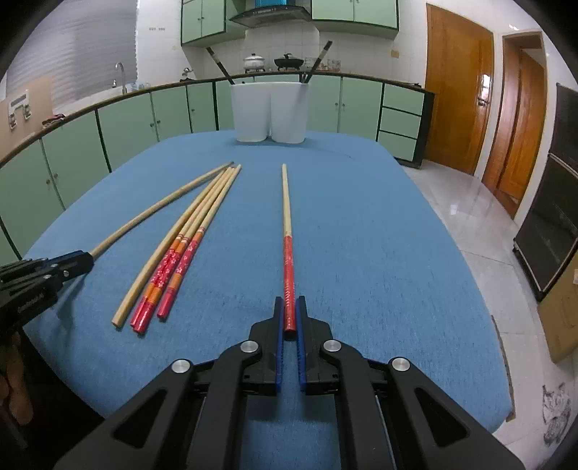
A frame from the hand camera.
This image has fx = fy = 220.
**I'd like the distance from the camera to the spot at (x=283, y=222).
1. 0.193 m
2. 0.115 m
3. 0.323 m**
1.

**Find the distance between the white holder at (x=265, y=112) and the camera.
1. 0.366 m
2. 0.747 m**
1.

**Let me know the depth of the red-handled chopstick at (x=288, y=231).
1. 0.180 m
2. 0.290 m**
1.

**Which sits in front relative to the camera, the spot at (x=331, y=381) or the spot at (x=197, y=302)?
1. the spot at (x=331, y=381)
2. the spot at (x=197, y=302)**
1.

